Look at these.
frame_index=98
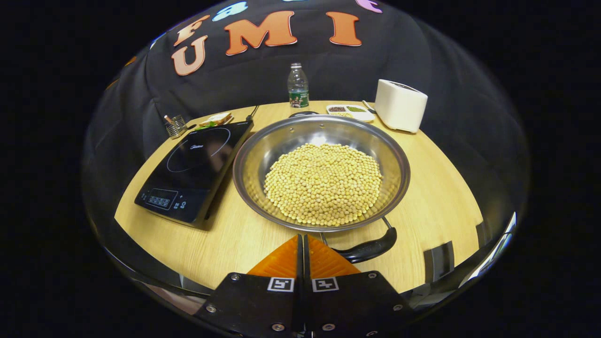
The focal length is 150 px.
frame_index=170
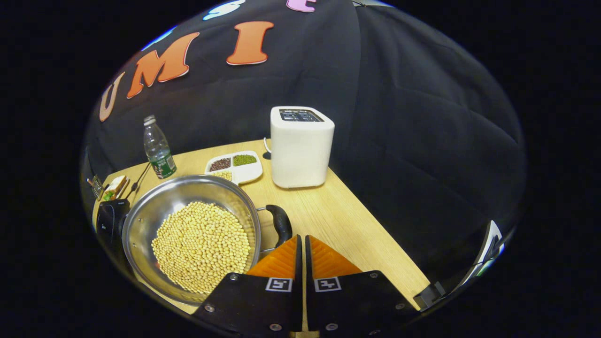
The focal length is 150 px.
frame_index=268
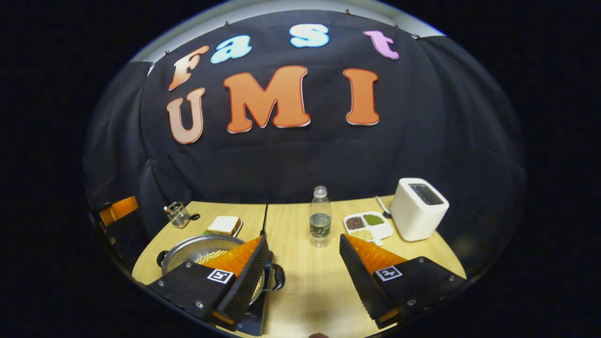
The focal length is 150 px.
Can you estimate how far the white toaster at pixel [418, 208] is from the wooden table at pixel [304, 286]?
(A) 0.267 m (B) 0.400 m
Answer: B
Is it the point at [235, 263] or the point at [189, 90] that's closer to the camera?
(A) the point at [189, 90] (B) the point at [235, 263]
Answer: B
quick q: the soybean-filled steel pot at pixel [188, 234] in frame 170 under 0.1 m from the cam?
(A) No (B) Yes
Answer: A
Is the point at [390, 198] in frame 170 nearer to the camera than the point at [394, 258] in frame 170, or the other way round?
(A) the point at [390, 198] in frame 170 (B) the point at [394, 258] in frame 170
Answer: B
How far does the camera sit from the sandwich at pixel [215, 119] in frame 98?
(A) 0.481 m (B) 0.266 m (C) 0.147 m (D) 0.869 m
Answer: A
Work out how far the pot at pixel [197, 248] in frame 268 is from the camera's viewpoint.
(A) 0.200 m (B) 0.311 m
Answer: B
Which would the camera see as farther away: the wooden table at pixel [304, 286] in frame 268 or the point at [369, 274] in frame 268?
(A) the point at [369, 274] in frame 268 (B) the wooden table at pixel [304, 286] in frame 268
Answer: B
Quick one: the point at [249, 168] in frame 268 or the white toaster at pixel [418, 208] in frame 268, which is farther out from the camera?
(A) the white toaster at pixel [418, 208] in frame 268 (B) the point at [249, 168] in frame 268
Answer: B
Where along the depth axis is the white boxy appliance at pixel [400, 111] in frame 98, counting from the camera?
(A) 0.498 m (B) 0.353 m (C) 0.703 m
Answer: B
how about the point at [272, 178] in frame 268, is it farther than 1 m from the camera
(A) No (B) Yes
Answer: A
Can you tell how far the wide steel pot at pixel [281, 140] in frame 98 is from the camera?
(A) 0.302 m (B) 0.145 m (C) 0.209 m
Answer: A
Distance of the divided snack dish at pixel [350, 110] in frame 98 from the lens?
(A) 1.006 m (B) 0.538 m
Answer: B
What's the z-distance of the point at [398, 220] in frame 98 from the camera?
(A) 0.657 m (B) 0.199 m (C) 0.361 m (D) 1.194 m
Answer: B
